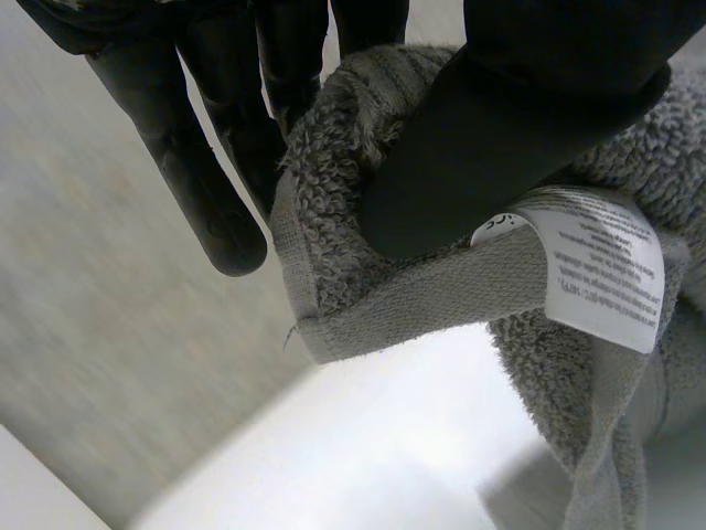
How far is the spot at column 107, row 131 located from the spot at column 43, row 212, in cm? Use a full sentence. The distance from the spot at column 107, row 131 to the spot at column 43, row 212 is 14.4 centimeters.
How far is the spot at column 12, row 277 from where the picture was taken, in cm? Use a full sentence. The spot at column 12, row 277 sits 59.2 centimeters from the camera.
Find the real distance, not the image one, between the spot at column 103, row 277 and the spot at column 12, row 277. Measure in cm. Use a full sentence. The real-world distance between the spot at column 103, row 277 and the spot at column 12, row 277 is approximately 11.1 centimeters.
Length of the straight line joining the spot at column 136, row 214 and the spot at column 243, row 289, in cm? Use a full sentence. Measured in 3D, the distance from the spot at column 136, row 214 to the spot at column 243, row 289 is 19.3 centimeters.
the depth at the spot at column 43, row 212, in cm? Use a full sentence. The camera sees the spot at column 43, row 212 at a depth of 59.9 centimeters.
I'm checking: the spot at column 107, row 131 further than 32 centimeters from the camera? yes
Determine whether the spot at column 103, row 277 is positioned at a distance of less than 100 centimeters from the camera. yes
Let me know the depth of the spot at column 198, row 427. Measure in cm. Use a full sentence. The photo places the spot at column 198, row 427 at a depth of 68.7 centimeters.
